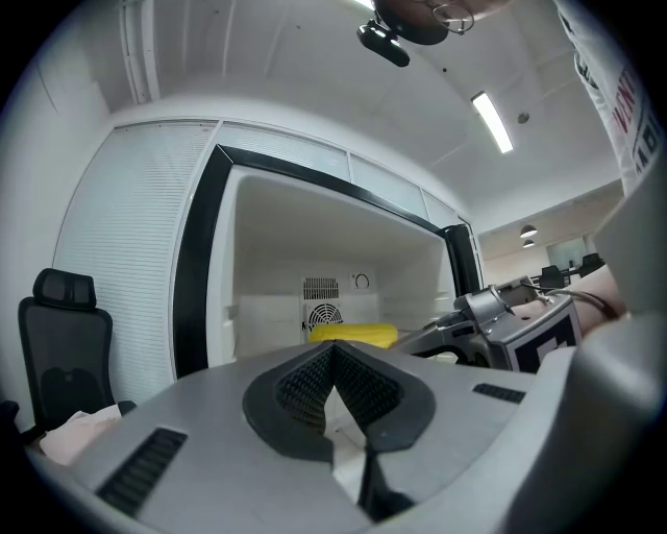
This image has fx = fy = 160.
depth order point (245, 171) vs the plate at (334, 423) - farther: no plate in this image
round vent position in the image: (323, 312)
